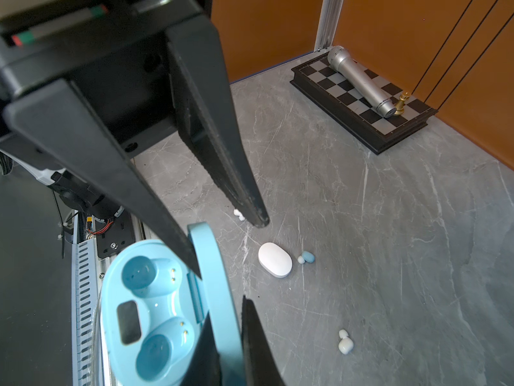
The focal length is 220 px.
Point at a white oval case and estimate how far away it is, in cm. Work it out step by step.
Pixel: (274, 259)
Opposite edges: (266, 269), (283, 249)
Size in the image = sqrt((283 - 266)^2 + (269 - 249)^2) = 26 px
Real size: about 4.3 cm
Distance = focal length * real size / size in the image = 220 * 4.3 / 26 = 36.4 cm
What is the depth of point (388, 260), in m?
0.365
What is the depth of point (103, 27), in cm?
7.4
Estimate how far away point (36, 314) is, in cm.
37.9
